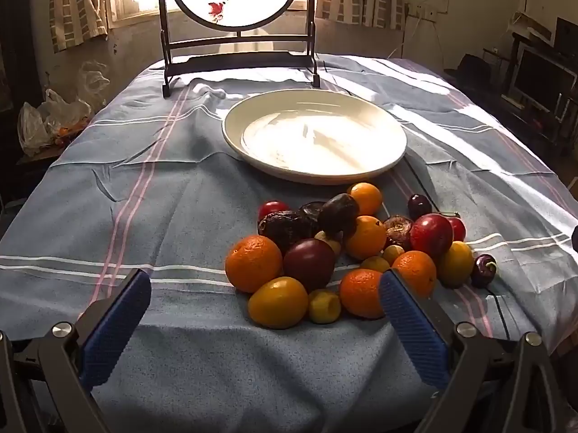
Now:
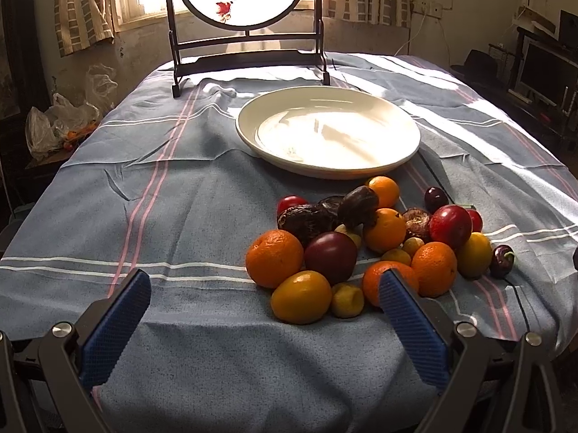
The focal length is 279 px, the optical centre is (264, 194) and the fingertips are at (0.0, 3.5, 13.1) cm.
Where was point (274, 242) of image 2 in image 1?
[252, 248]
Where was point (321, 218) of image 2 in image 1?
[301, 225]
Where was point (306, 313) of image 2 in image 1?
[282, 318]
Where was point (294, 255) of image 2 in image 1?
[272, 261]
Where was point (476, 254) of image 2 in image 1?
[458, 262]
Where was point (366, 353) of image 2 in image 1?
[340, 360]
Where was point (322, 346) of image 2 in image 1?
[296, 351]
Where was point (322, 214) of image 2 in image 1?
[302, 221]
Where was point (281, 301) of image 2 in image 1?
[257, 306]
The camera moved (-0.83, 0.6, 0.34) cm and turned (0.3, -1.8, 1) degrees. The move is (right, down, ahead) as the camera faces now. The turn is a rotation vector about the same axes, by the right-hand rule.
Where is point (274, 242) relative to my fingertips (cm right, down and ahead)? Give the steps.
Same point in image 1: (252, 248)
Lens distortion: small
Without the rotation = (252, 248) rotated by (-0.3, 1.8, -1) degrees = (262, 250)
Shift in x = 262 - 274 = -12 px
Pixels from centre = 262 - 264 = -2 px
Depth = (focal length * move right - pixels from centre * move ahead) / shift = (279 * (-0.83) - (-2) * 0.34) / (-12) = (-231.57 - (-0.68)) / (-12) = -230.89 / (-12) = 19.2 cm
Right of the camera = (x - centre x) * depth / focal length = (274 - 264) * 19.2 / 279 = 0.7 cm
Down from the camera = (y - centre y) * depth / focal length = (242 - 194) * 19.2 / 279 = 3.3 cm
From the fingertips = (right, down, depth) - fingertips = (0.7, 3.3, 19.2) - (0.0, 3.5, 13.1) = (0.7, -0.2, 6.1) cm
If I closed now, would that point be between the fingertips? no
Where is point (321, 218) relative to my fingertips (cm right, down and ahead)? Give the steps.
Same point in image 1: (301, 225)
Lens distortion: too large to triangulate
Depth by eye: about 21.9 cm
Right of the camera: about 4.6 cm
Down from the camera: about 2.0 cm
From the fingertips = (right, down, depth) - fingertips = (4.6, 2.0, 21.9) - (0.0, 3.5, 13.1) = (4.6, -1.5, 8.8) cm
If I closed now, would that point be between the fingertips? no
